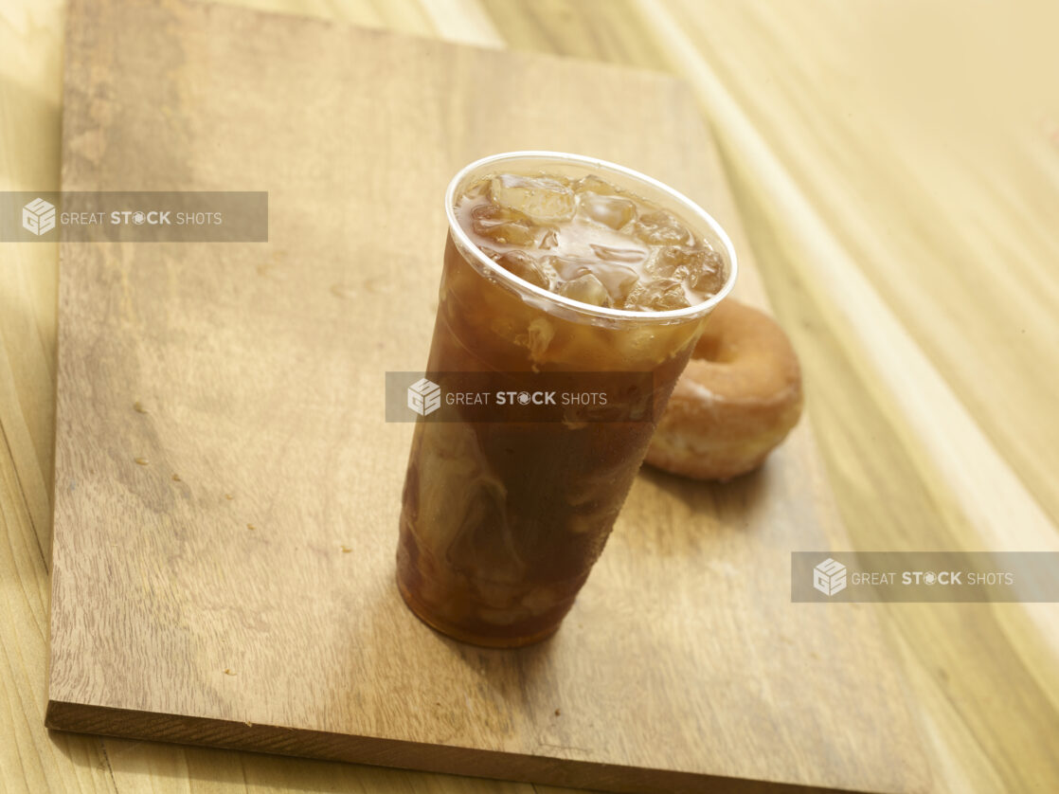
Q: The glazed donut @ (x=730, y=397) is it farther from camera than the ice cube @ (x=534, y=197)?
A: yes
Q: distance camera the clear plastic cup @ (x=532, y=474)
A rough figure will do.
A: ~20 inches
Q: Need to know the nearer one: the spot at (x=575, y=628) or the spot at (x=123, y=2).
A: the spot at (x=575, y=628)
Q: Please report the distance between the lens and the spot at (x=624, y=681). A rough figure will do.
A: ~22 inches
